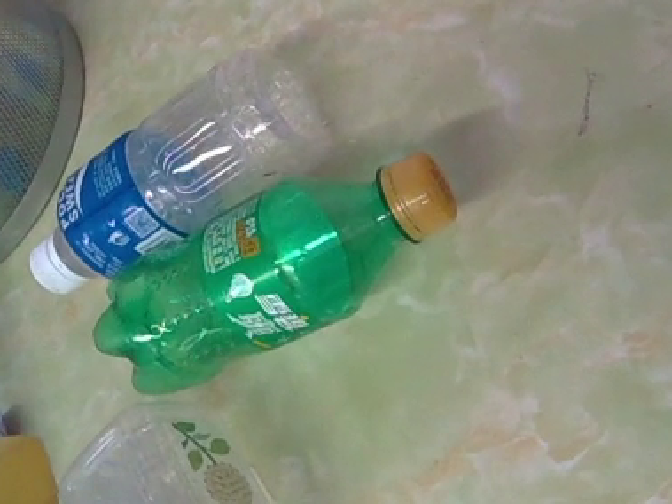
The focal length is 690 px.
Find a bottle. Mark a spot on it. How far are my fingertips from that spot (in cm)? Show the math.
Where the fingertips would meet: pixel (395, 463), depth ≈ 9.3 cm
Bottle: pixel (281, 267), depth ≈ 25.3 cm
Ahead = object depth - fingertip depth = 25.3 - 9.3 = 16.0 cm
Right of the fingertips ≈ -3.9 cm
Down from the fingertips ≈ -0.9 cm
Total distance = √(ahead² + right² + down²) = √(16.0² + (-3.9)² + (-0.9)²) = 16.5 cm
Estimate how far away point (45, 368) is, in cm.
38.8
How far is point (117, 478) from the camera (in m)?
0.26
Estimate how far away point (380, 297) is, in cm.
29.6
